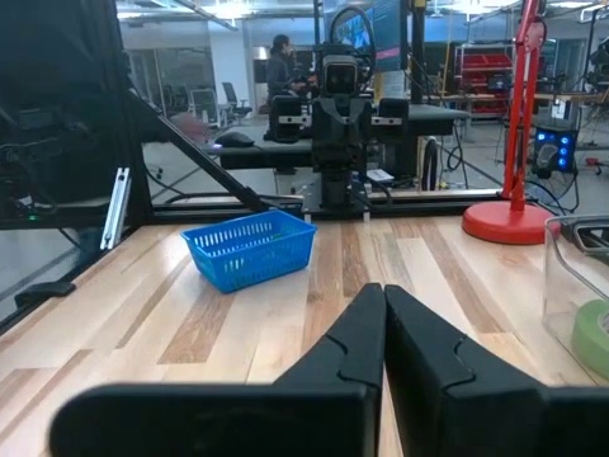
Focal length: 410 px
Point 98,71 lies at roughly 703 mm from the camera.
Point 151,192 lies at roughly 838 mm from the camera.
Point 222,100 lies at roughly 4352 mm from the camera.
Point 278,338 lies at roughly 420 mm from the camera.
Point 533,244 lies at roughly 590 mm from the camera.
